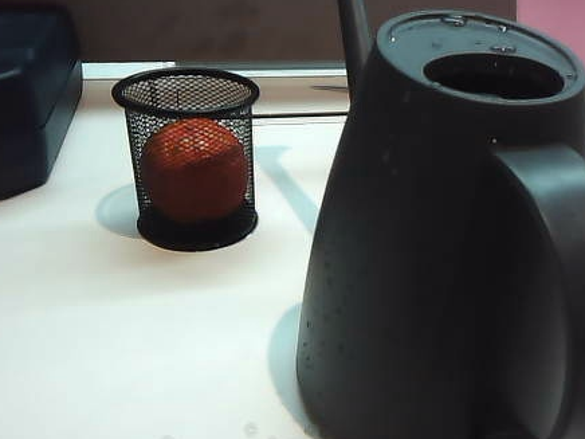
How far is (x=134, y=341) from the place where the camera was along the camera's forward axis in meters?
0.334

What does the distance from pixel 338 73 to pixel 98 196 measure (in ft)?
1.257

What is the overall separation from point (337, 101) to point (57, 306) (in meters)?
0.400

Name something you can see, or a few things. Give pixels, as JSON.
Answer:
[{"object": "black mesh cup", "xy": [189, 161]}]

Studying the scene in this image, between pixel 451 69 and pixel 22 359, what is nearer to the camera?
pixel 451 69

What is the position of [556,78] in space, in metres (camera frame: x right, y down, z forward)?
(0.081, -0.044, 0.183)

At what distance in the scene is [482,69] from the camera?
19.3 centimetres

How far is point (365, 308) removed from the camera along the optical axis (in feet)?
0.691

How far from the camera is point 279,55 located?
745mm

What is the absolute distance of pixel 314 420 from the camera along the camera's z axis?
0.899 ft

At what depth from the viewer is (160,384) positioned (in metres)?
0.307

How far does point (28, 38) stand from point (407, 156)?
1.412 feet

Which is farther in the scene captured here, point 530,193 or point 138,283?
point 138,283

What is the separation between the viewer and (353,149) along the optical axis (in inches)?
7.88

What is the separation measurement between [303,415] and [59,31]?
1.475 feet

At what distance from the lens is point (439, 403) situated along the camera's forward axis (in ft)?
0.693

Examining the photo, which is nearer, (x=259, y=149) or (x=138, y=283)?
(x=138, y=283)

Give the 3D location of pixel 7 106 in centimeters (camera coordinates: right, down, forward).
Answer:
(-19.5, -7.7, 44.9)
